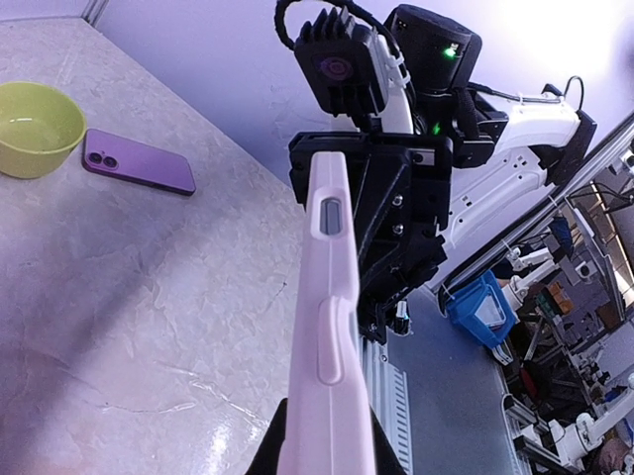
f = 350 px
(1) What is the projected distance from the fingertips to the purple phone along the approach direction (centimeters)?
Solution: 28.0 centimetres
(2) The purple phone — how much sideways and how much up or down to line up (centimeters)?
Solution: 22.9 centimetres to the left, then 2.2 centimetres up
